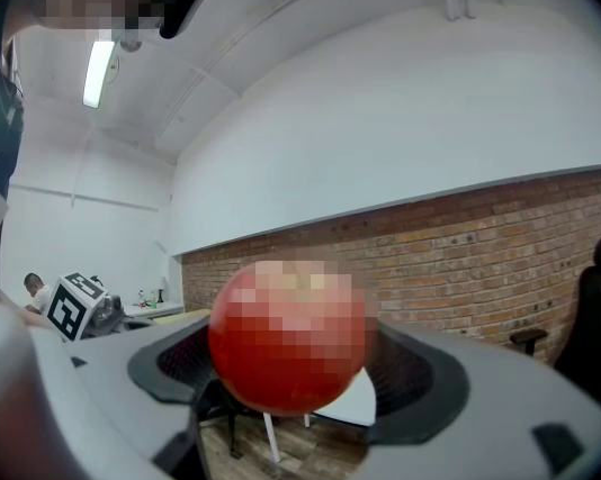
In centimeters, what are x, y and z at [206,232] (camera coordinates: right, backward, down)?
(-89.6, -149.1, -7.3)

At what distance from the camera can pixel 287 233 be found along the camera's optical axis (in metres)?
1.171

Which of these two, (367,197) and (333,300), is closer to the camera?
(333,300)

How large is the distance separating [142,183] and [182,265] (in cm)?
132.6

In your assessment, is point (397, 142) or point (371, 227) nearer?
point (397, 142)

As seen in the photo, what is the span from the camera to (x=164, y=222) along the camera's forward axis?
80.22 inches

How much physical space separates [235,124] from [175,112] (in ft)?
2.946

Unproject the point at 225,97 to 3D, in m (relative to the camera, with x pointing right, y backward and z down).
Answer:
(-0.789, -1.384, -1.522)

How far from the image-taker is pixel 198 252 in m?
1.844

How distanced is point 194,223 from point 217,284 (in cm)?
72.1

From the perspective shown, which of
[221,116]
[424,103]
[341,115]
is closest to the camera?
[424,103]

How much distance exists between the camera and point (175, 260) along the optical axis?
82.21 inches

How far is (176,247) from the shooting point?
6.327ft

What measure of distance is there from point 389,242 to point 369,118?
0.670 metres

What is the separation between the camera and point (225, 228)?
4.354 feet

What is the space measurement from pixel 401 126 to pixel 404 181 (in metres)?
0.299

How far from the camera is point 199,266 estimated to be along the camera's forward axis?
181.5cm

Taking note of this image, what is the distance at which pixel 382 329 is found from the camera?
0.072m

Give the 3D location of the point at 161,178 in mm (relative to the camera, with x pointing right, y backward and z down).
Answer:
(-2083, -2020, -925)

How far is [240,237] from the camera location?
123.4 cm

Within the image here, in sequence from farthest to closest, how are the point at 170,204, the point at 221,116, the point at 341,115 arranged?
1. the point at 170,204
2. the point at 221,116
3. the point at 341,115

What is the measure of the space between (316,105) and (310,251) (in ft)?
3.155

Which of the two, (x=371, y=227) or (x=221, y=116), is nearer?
(x=371, y=227)
